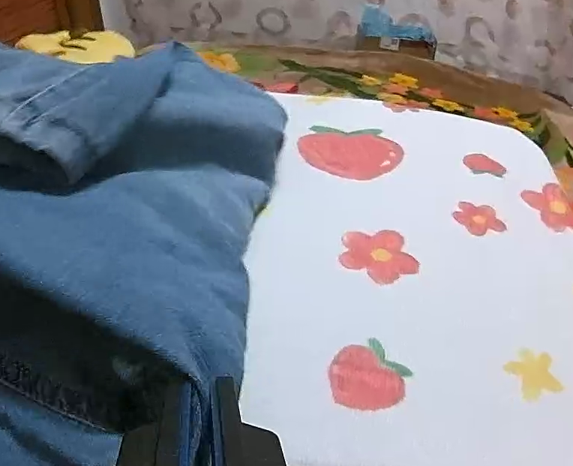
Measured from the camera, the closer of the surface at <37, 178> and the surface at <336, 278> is the surface at <37, 178>.
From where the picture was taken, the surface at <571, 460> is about 0.159 m away.
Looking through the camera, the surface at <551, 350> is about 0.206 m away.
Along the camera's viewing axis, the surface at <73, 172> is 0.189 m out.
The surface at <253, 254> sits 0.252 m from the camera.
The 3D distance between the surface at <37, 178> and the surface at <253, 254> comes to 0.120 m.
